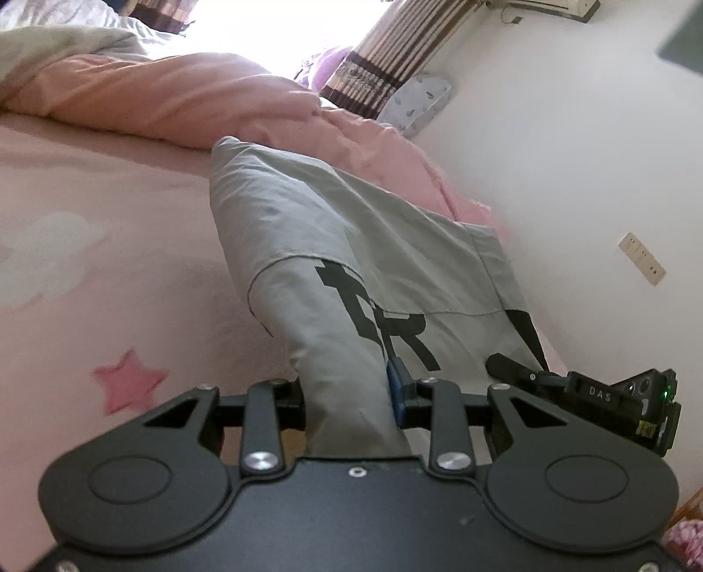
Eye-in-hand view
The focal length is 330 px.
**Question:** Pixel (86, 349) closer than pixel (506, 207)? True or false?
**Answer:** True.

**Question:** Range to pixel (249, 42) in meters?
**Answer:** Around 2.13 m.

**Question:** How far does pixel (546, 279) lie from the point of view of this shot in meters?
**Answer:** Around 1.45 m.

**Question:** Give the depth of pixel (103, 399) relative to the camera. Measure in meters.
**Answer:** Around 0.16 m.

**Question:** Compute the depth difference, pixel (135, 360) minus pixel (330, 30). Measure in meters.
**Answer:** Around -2.01 m.

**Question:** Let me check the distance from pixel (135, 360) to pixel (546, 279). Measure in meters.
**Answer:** Around 1.67 m.

